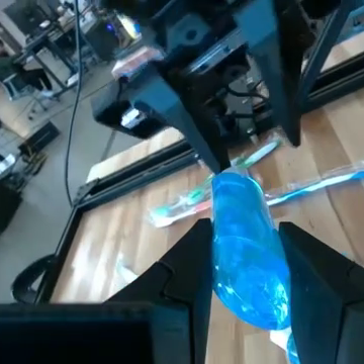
Q1. the spot at column 76, row 181 vs the tube at column 244, row 252, which is further away
Tell me briefly.
A1. Probably the spot at column 76, row 181.

Q2. What's the depth to the spot at column 332, row 140? In centimetres, please. No need to be exact. Answer in a sentence.
A2. The camera is 47cm from the spot at column 332, row 140.

Q3. Roughly how far is the spot at column 76, row 181 from the tube at column 244, row 252 in the actual scene? In centimetres, please. No need to be exact. Answer in a sentence.
A3. My estimate is 288cm.

Q4. Work out how far the spot at column 239, row 270 is from the camera's viewpoint. In centimetres, please. No need to be exact. Tell me briefly.
A4. Approximately 9cm.

Q5. Which of the spot at column 56, row 62 and the spot at column 155, row 94 is the camera farther from? Tell me briefly.
A5. The spot at column 56, row 62, I'd say.

